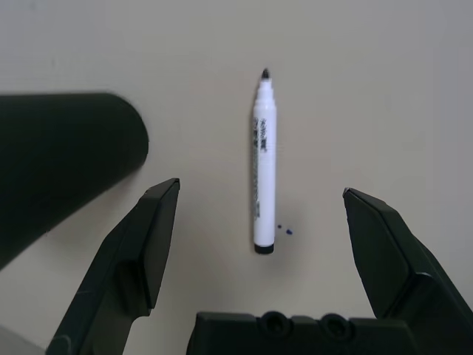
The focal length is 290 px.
### How far is the white marker from where the picture was taken? Answer in inches. Don't use digits.
Seven inches.

### Determine the length of the white marker. Answer in inches. Don't use digits.
Five inches.

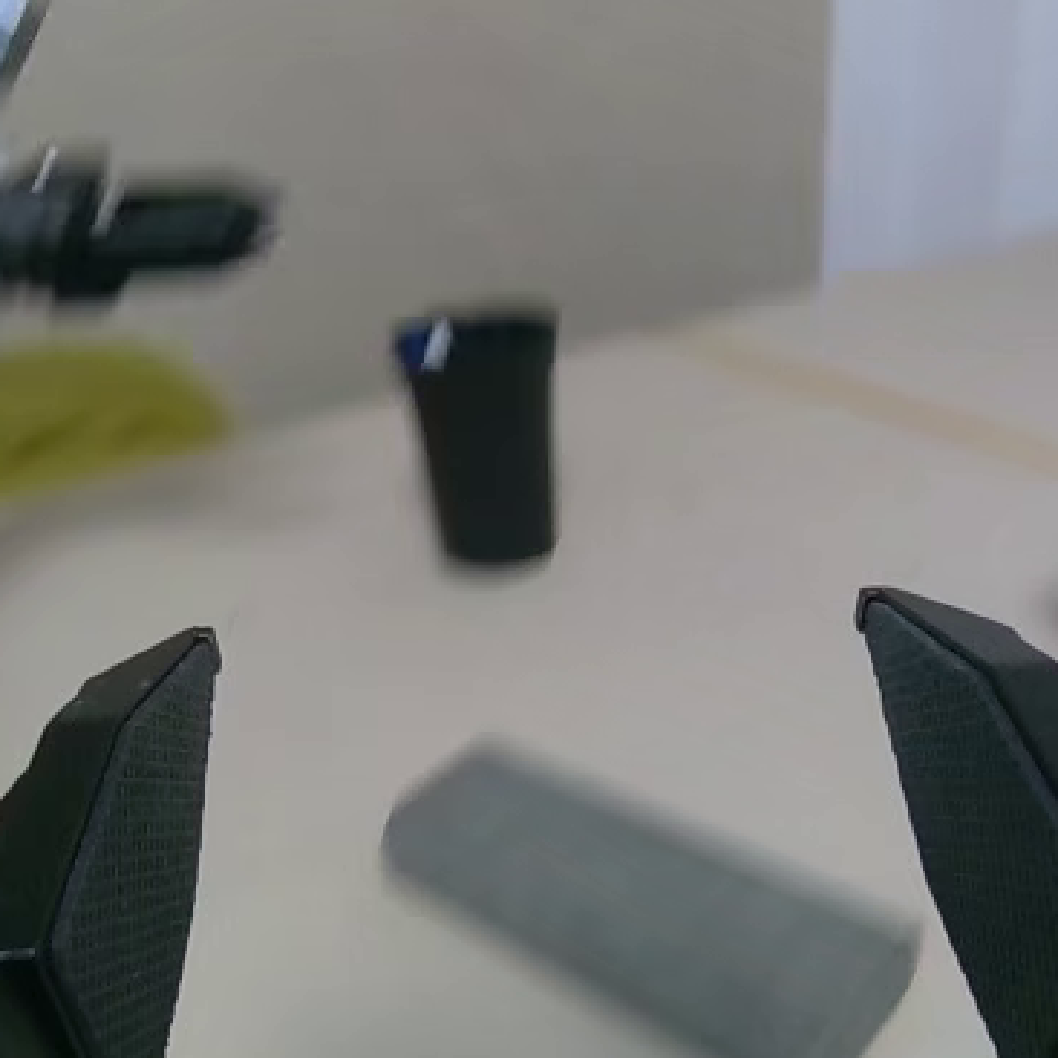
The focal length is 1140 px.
### How far is the black cup from where the picture was taken? Answer in inches. Don't use digits.
Twenty inches.

### Determine the length of the black cup. Answer in inches. Don't use digits.
Five inches.

